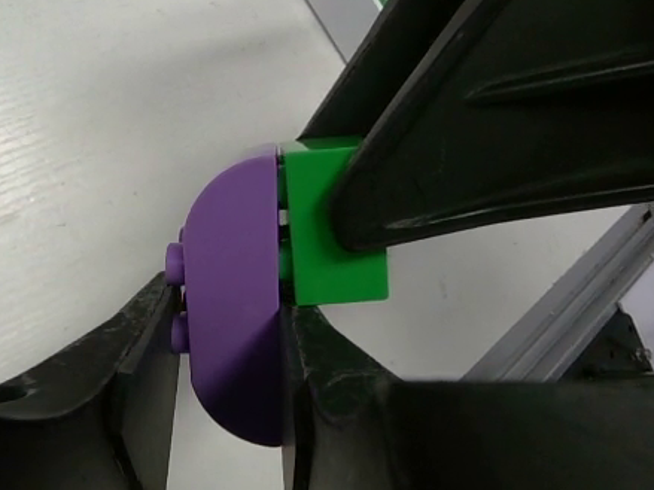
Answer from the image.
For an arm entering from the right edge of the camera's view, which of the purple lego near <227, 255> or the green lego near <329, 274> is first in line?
the green lego
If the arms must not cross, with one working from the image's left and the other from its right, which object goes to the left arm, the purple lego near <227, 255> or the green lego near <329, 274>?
the purple lego
